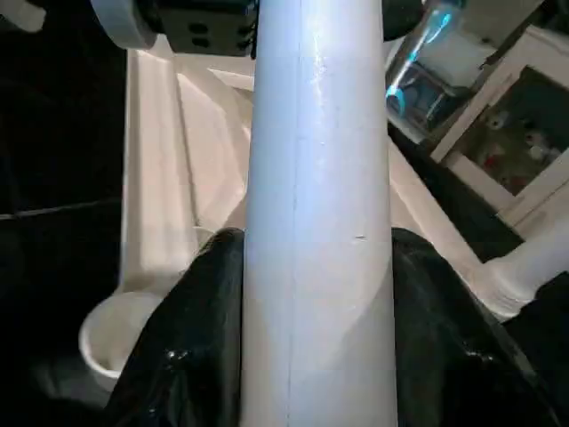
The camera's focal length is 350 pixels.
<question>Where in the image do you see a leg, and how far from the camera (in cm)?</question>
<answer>x=320, y=221, 8.8 cm</answer>
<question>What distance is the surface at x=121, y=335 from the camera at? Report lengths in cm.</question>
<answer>I'd say 23.2 cm.</answer>
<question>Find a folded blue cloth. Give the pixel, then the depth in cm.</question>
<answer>I don't see the folded blue cloth anywhere in the frame.</answer>
